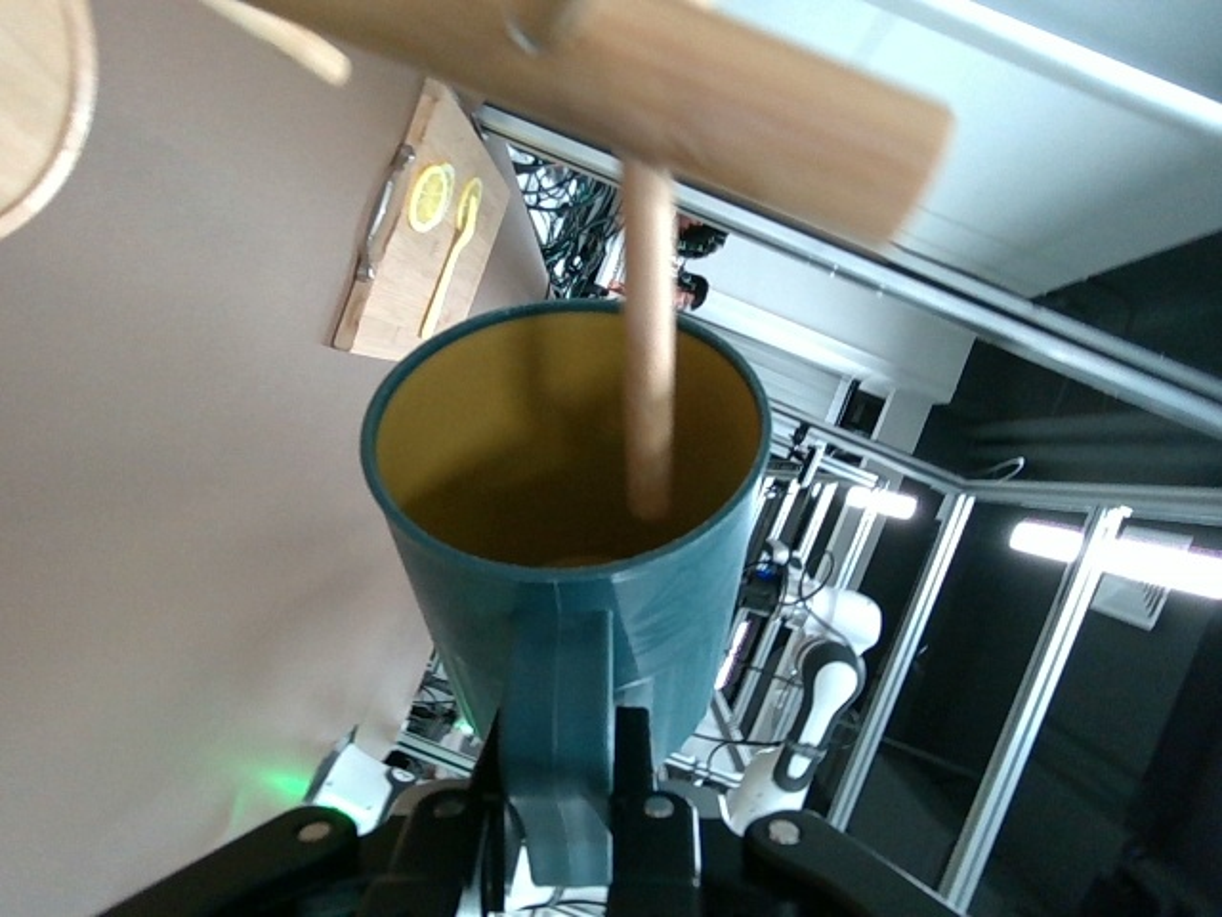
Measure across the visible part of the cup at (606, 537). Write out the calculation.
Actual span ≈ 10.6 cm
Opposite edges: (513, 310), (687, 734)
Apparent span = √((687 - 513)² + (734 - 310)²) = 458 px
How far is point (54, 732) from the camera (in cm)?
45.5
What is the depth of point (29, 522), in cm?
36.7
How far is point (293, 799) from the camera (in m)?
1.093
